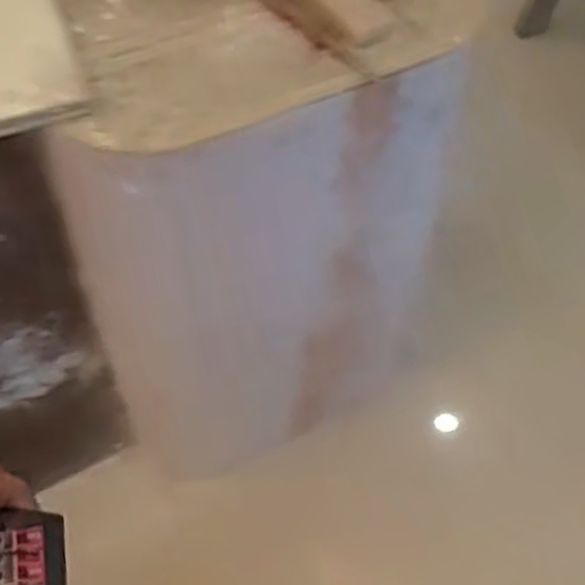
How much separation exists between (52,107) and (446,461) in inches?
39.44

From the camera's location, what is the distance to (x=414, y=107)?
86.3 cm

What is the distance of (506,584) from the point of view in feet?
4.562

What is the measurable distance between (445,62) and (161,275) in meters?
0.495

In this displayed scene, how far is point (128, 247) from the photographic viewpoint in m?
1.047

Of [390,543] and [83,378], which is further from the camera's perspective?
[390,543]

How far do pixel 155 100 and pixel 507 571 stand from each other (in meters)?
1.041

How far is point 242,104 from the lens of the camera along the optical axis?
2.479 ft

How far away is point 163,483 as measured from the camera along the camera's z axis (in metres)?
1.475

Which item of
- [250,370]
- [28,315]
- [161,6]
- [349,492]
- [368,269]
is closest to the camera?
[161,6]

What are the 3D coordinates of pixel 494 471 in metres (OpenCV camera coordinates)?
(0.363, 0.320, 1.458)

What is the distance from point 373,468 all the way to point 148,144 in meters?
0.911

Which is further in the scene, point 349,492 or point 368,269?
point 349,492

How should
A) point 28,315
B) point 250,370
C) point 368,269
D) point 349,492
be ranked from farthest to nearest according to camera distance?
point 349,492, point 250,370, point 368,269, point 28,315

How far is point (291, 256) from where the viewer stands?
111.5 centimetres

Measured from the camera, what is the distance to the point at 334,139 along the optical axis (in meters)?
0.861

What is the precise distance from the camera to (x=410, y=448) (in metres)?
1.474

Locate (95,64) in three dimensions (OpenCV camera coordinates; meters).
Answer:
(-0.192, -0.222, 0.778)

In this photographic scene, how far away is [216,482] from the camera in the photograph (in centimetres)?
147.6

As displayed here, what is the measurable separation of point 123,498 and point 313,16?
0.972 m

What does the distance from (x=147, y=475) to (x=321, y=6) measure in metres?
0.941

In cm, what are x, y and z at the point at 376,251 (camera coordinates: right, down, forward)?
(11.9, -5.9, 112.7)

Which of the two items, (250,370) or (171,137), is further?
(250,370)
